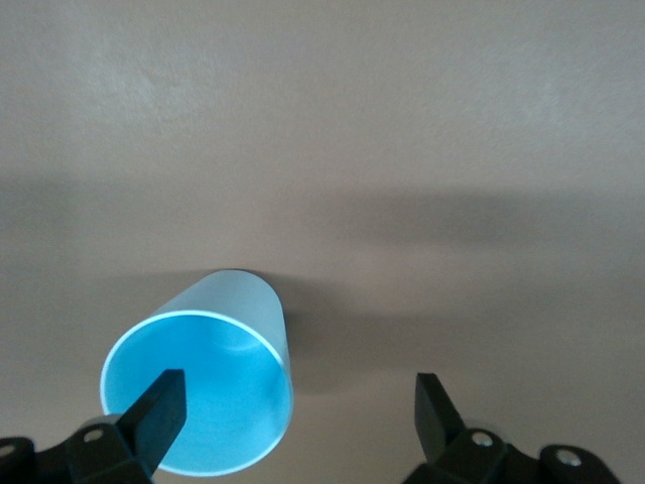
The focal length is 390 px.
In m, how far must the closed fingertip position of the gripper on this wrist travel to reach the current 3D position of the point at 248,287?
0.06

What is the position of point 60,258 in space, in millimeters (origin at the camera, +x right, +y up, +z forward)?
(-154, -7, 226)

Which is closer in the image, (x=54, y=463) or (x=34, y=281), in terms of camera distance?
(x=54, y=463)

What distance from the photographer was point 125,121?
209 mm

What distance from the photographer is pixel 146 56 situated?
0.20m

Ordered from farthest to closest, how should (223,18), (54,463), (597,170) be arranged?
(597,170)
(223,18)
(54,463)

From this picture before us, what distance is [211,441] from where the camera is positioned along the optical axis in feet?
0.58

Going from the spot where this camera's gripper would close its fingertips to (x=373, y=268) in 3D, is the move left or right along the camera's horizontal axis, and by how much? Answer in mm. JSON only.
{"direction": "right", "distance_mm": 39}

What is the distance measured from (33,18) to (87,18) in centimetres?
2.6

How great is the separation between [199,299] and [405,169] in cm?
13.0

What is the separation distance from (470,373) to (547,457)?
16.1 centimetres

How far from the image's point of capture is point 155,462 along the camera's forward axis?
127 millimetres

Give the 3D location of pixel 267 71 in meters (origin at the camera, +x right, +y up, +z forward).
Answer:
(-0.031, 0.092, 0.205)

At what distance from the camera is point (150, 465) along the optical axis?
12.3cm

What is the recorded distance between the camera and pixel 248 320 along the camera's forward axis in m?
0.16

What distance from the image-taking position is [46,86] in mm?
203

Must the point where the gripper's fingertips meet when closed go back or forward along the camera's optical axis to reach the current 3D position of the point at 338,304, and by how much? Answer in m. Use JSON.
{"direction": "forward", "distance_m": 0.073}

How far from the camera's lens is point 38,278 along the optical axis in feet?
0.75

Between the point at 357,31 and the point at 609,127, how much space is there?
15.0 cm

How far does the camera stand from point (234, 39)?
0.659ft

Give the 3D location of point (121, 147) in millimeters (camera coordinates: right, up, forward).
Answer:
(-112, 54, 212)

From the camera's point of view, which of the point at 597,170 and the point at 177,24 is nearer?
the point at 177,24

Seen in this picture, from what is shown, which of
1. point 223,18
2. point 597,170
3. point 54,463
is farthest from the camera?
point 597,170

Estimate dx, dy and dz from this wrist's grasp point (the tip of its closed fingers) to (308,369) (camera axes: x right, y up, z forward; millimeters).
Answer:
(0, -16, 83)

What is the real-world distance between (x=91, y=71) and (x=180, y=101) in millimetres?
48

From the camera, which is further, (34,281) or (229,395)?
(34,281)

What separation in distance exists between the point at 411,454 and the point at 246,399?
137 mm
